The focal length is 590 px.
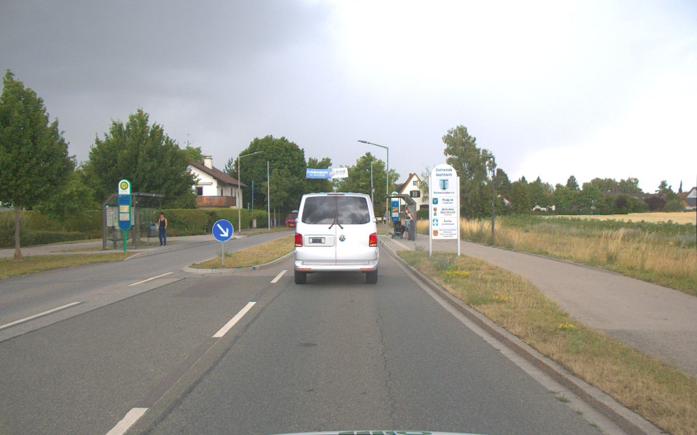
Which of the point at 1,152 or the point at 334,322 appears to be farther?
the point at 1,152

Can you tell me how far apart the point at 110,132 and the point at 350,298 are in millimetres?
25461

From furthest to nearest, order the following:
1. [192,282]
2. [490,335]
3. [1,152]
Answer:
1. [1,152]
2. [192,282]
3. [490,335]

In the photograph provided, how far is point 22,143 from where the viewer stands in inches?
882

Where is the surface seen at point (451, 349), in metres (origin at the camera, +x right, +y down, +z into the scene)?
(1.10, 1.48, 6.66)

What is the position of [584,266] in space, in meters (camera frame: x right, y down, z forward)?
(6.38, 1.38, 16.26)

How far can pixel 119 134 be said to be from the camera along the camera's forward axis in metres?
32.5

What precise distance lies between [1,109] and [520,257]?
19.3 m

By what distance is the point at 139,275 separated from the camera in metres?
15.3

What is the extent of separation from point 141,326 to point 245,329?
1.46 meters

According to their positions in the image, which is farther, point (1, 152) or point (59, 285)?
point (1, 152)

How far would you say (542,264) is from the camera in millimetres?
17017

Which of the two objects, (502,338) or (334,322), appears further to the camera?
(334,322)

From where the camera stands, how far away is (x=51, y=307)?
9.98 m

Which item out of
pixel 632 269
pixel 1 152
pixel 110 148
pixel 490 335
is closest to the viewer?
pixel 490 335

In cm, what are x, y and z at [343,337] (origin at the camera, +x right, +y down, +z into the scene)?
(-13, 148, 737)

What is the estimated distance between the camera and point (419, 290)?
11.8m

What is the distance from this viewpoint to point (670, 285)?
1213 centimetres

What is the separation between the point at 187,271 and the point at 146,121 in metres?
19.7

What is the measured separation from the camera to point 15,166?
21.3m

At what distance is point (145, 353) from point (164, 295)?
15.7ft

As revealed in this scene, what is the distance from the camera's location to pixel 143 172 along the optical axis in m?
31.1

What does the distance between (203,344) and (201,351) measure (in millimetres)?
447
